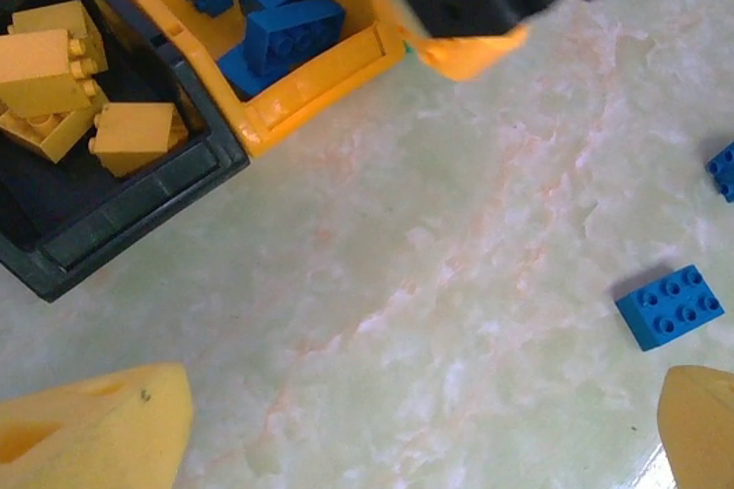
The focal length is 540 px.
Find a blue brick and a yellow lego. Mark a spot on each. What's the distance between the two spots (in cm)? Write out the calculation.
Blue brick: at (679, 302), depth ~ 30.3 cm
Yellow lego: at (134, 132), depth ~ 29.6 cm
Difference across the image ~ 31.8 cm
Depth difference = 30.3 - 29.6 = 0.7 cm
Straight-line distance = sqrt(difference across the image**2 + depth difference**2) = sqrt(31.8**2 + 0.7**2) = 31.8 cm
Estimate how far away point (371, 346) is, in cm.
29.3
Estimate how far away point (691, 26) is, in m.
0.431
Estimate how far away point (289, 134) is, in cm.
34.5
